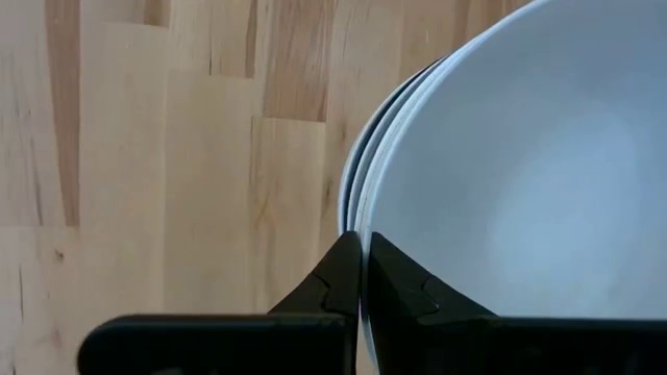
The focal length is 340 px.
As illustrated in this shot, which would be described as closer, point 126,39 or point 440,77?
point 440,77

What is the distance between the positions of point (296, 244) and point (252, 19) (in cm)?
13.3

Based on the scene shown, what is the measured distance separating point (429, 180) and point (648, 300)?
4.51 inches

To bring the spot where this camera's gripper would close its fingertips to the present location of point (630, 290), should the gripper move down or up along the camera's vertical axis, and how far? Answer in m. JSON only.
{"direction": "down", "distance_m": 0.023}

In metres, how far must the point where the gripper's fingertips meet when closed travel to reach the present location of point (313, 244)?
0.104

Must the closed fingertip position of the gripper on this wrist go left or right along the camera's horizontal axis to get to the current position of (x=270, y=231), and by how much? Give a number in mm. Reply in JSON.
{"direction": "left", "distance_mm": 49}

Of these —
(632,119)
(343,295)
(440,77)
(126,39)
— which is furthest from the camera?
(126,39)

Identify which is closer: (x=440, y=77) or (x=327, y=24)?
(x=440, y=77)

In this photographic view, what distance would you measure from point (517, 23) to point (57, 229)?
0.770ft

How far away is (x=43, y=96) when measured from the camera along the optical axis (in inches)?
6.87

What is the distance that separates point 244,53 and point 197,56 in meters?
0.025

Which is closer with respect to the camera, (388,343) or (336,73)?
(388,343)

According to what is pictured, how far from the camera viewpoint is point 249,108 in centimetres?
19.3

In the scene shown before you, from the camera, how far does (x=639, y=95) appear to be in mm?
122

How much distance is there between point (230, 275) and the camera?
203 millimetres

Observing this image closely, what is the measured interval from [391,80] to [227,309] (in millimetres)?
172

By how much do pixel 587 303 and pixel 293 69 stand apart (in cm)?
18.5

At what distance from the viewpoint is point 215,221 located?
0.648 feet

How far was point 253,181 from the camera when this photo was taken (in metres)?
0.199

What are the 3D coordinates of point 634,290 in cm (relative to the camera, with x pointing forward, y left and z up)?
(14.2, -12.7, -4.2)

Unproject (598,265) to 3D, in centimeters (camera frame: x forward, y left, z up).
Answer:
(14.1, -11.1, -3.2)

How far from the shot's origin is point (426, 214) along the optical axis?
0.388 feet

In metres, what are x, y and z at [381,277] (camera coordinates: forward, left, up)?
(0.078, -0.011, -0.020)

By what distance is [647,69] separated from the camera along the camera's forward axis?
0.117 m

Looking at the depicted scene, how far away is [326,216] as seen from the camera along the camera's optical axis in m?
0.209

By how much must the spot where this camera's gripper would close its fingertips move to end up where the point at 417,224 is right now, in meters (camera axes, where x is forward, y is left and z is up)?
(0.008, -0.018, 0.007)

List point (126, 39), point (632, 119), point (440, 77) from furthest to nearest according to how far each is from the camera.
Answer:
point (126, 39) → point (632, 119) → point (440, 77)
